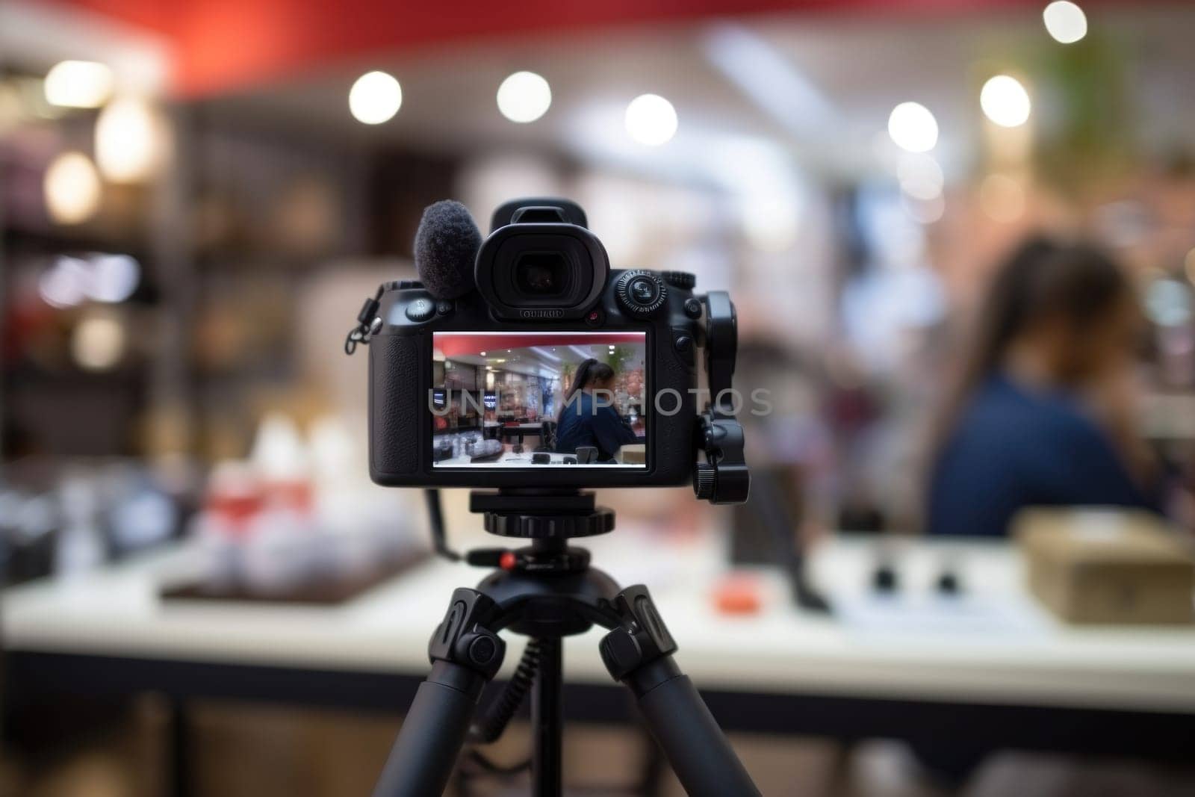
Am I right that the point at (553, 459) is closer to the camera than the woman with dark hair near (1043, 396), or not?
yes

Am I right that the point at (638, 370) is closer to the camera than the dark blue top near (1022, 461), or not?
yes

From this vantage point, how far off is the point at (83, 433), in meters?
~3.176 meters

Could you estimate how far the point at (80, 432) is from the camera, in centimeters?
~316.2 centimeters

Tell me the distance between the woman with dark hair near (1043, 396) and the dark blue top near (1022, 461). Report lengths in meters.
~0.146 meters

